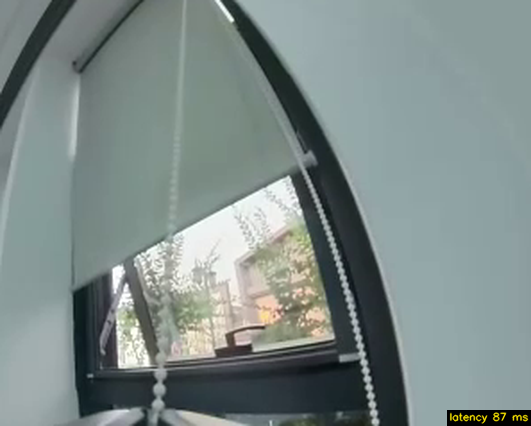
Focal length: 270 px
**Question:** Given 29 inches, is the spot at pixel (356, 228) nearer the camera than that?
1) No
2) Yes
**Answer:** 2) Yes

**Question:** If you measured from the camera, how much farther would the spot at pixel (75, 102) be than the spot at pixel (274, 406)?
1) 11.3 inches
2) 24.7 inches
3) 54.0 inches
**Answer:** 2) 24.7 inches

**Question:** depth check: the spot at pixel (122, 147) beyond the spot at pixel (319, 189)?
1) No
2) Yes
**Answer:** 2) Yes

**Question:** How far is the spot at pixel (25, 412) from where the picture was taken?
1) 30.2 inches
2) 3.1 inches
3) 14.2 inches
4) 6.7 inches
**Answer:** 3) 14.2 inches

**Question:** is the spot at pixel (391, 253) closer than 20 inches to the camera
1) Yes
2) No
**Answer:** 1) Yes

